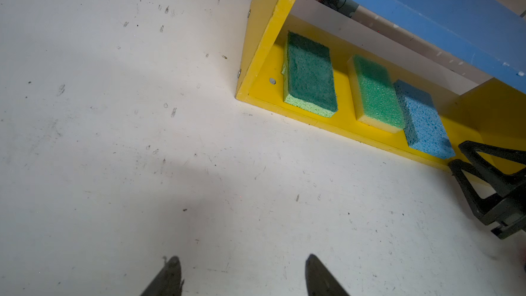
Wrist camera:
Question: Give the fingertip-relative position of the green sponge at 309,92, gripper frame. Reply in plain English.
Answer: From the current fingertip position, the green sponge at 309,92 is reached by moving 8.4 cm to the right, 3.5 cm up and 18.9 cm forward.

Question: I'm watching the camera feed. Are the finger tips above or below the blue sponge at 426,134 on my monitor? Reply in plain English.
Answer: The finger tips appear below the blue sponge at 426,134 in the photo.

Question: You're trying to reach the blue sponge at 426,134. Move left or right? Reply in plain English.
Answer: To center on the blue sponge at 426,134, the arm must translate right.

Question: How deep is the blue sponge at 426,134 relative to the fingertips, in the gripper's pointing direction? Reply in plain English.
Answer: Looking down the gripper's axis, the fingertips are behind the blue sponge at 426,134 by 21.8 cm.

